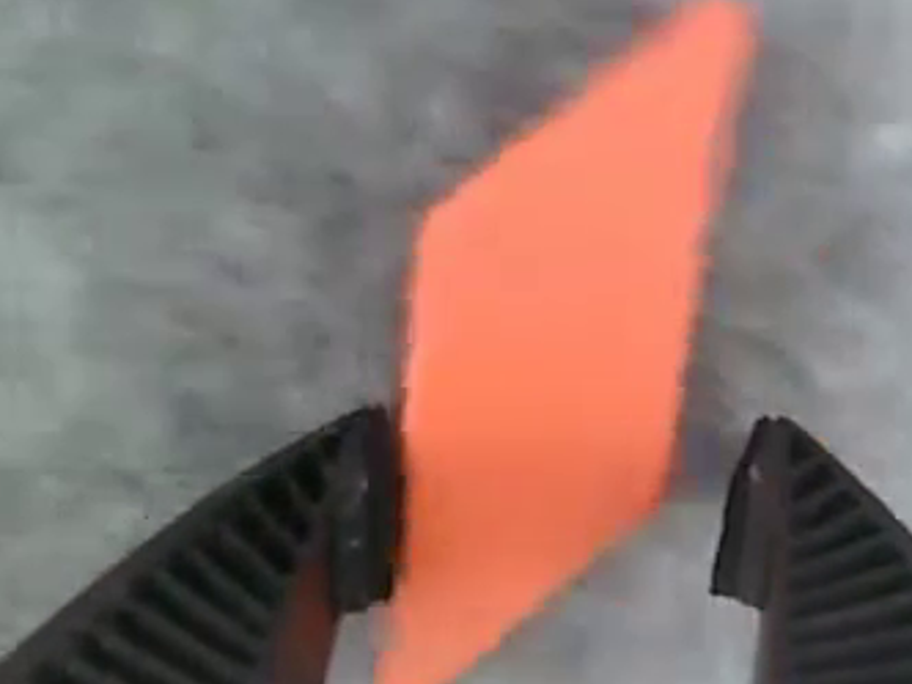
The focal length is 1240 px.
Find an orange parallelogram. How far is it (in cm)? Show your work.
Pixel: (559, 284)
Opposite edges: (408, 331), (682, 386)
Size in pixels = √((682 − 408)² + (386 − 331)²) = 279 px
Physical size ≈ 2.5 cm
Depth = focal length × physical size / size in pixels = 1240 × 2.5 / 279 = 11.1 cm
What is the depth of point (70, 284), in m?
0.114
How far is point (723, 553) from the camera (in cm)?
11.4
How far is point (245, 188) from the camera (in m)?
0.114
